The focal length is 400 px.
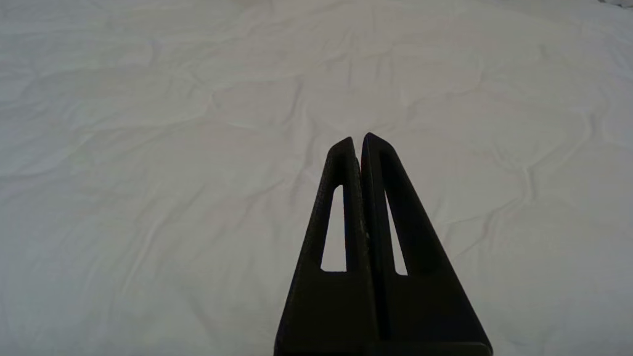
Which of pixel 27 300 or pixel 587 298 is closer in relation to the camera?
pixel 27 300

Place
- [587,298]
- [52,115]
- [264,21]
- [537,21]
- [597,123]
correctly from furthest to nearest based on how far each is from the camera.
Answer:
[537,21], [264,21], [597,123], [52,115], [587,298]

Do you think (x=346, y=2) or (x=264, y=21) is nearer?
(x=264, y=21)

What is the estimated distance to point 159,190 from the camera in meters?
0.465

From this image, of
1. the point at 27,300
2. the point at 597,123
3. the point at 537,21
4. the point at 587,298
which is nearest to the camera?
the point at 27,300

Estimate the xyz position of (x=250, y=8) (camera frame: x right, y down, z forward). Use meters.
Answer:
(-0.147, -0.381, 0.892)

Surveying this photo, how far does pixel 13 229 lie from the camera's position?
1.359 feet

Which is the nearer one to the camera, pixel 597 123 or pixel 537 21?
pixel 597 123

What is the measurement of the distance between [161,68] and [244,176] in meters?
0.312

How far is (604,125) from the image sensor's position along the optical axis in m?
0.616

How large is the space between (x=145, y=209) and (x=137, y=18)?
1.801 feet

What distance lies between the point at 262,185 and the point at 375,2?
67.7 centimetres

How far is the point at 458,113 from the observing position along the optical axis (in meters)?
0.619

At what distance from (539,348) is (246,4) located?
857 millimetres

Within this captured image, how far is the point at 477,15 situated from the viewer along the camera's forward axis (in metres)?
0.931

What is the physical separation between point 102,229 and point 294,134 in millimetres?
260

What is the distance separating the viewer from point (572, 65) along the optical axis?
768 millimetres

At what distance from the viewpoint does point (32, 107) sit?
569 mm

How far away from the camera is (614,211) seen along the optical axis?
1.569 ft

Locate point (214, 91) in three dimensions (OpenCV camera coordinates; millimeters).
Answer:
(-159, -135, 627)

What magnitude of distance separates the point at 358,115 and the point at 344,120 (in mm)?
27

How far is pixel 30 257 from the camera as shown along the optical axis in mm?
394

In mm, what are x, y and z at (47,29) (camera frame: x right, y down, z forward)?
(-506, -280, 752)
